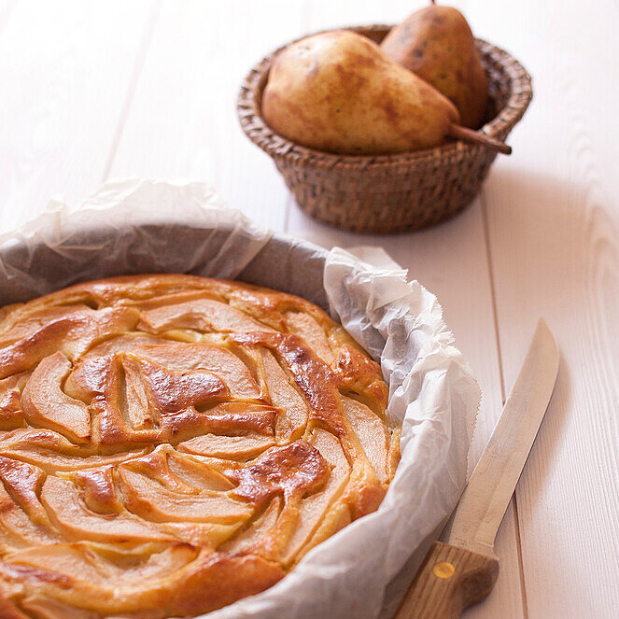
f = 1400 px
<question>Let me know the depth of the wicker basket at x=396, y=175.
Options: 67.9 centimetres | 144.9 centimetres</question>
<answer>67.9 centimetres</answer>
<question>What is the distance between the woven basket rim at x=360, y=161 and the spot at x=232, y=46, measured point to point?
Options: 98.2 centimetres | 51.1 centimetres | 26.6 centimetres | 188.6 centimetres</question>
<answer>26.6 centimetres</answer>
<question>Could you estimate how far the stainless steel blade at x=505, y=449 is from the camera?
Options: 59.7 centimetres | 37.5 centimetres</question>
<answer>59.7 centimetres</answer>
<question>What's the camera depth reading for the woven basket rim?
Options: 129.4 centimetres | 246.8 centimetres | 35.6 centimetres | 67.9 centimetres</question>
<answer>67.9 centimetres</answer>
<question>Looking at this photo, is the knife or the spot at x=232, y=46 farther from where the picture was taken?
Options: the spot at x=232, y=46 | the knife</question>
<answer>the spot at x=232, y=46</answer>
